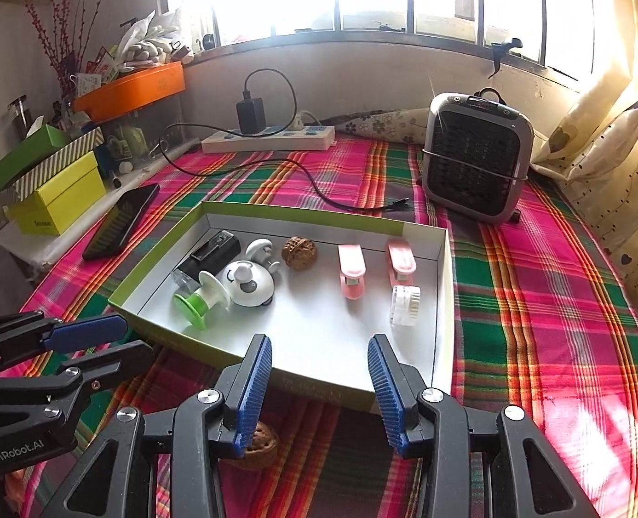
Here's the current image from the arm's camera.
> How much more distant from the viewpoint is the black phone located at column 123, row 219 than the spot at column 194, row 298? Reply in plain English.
The depth of the black phone located at column 123, row 219 exceeds that of the spot at column 194, row 298 by 5.3 in.
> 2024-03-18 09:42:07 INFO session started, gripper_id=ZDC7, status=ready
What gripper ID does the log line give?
ZDC7
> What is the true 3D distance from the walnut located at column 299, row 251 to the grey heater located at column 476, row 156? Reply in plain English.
Measured point to point, the walnut located at column 299, row 251 and the grey heater located at column 476, row 156 are 8.0 in apart.
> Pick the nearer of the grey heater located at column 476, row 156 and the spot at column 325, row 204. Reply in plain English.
When the grey heater located at column 476, row 156 and the spot at column 325, row 204 are compared by distance to the camera, the closer is the grey heater located at column 476, row 156.
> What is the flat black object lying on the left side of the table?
A phone
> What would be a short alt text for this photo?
Robot grippers facing a shallow box of small items
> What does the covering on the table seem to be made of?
It seems to be made of woven plaid fabric.
